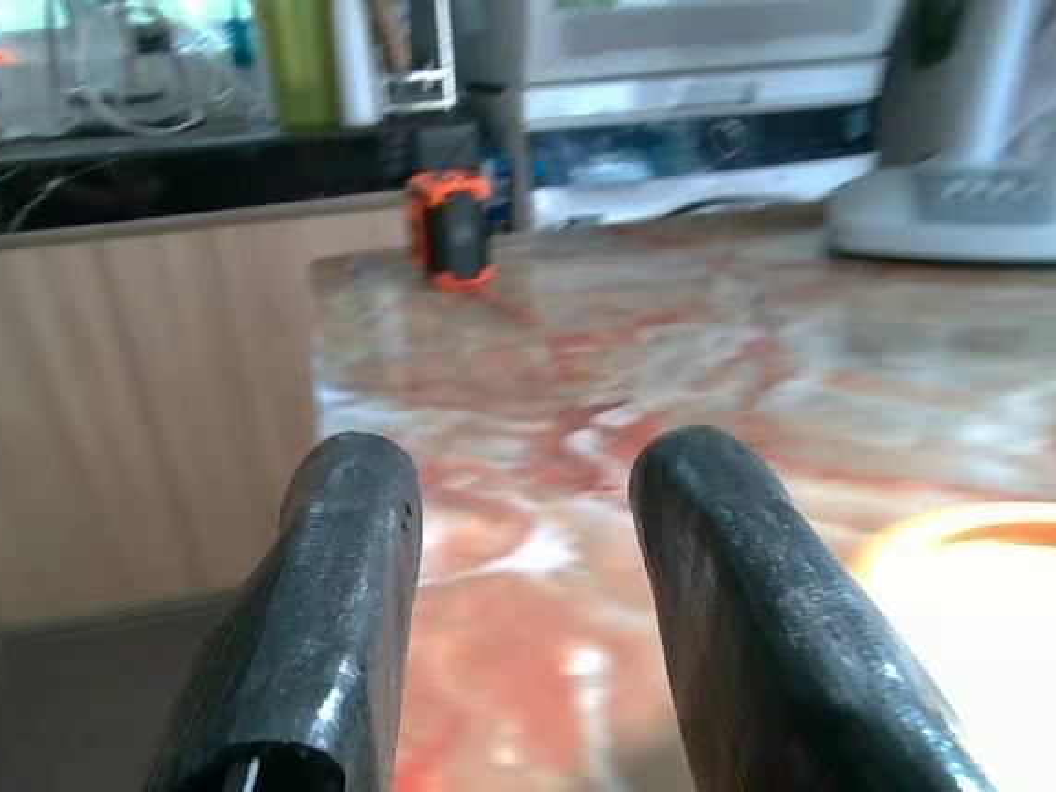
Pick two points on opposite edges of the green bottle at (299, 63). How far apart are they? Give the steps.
Physical span ≈ 8.5 cm
Edge pixels: (268, 66), (333, 60)
Span in pixels = √((333 - 268)² + (66 - 60)²) = 65 px
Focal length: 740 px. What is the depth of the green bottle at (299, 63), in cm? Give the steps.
Distance = focal length · physical span / span in pixels = 740 · 8.5 / 65 = 96.8 cm
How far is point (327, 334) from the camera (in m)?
0.54
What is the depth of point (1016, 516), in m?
0.23
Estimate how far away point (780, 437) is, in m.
0.37
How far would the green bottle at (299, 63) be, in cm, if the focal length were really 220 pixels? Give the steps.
Distance = focal length · physical span / span in pixels = 220 · 8.5 / 65 = 28.8 cm
